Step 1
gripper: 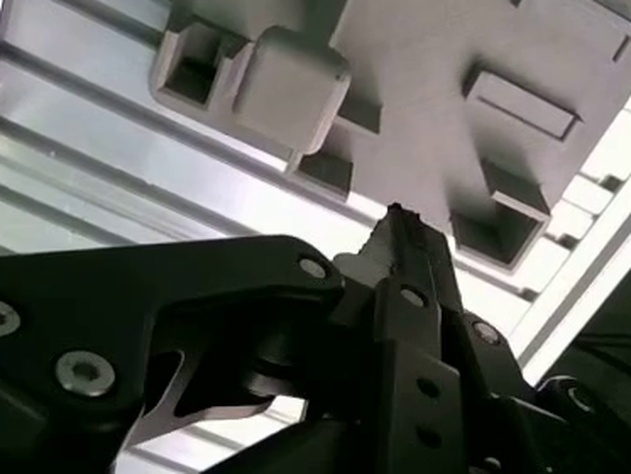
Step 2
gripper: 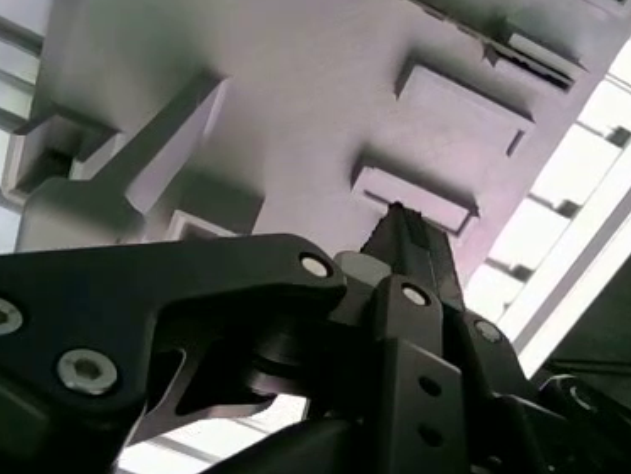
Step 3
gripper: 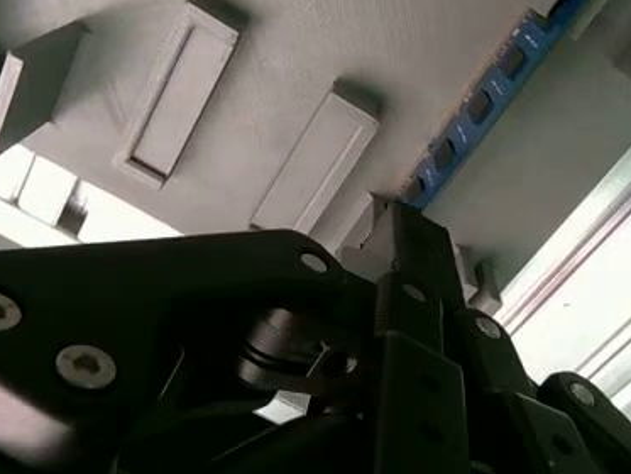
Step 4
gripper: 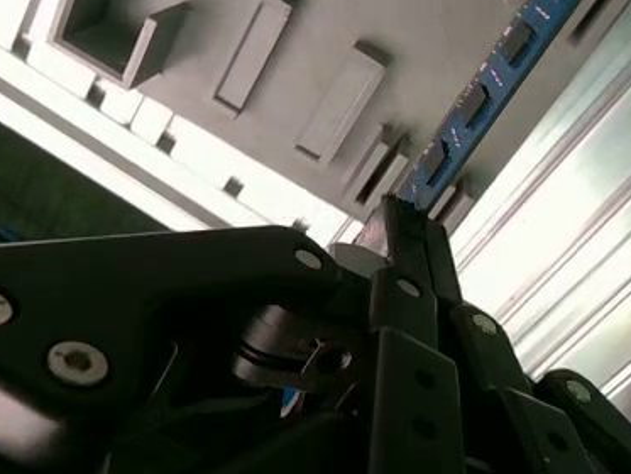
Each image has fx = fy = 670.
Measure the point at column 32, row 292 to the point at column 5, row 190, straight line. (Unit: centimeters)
134.7 cm
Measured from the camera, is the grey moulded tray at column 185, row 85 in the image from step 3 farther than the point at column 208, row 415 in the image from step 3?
Yep
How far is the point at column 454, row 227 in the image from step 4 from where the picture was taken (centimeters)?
32.8 cm
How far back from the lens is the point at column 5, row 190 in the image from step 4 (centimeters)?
130.6 cm
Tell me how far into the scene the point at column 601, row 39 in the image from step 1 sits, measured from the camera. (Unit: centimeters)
30.7 cm
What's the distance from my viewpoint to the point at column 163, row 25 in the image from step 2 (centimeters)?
28.6 cm
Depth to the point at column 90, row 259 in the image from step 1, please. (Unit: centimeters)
9.5 cm
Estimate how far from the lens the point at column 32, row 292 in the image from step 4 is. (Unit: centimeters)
7.9 cm
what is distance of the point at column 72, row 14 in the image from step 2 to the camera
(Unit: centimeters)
28.8 cm
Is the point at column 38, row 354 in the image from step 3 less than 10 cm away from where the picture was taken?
Yep
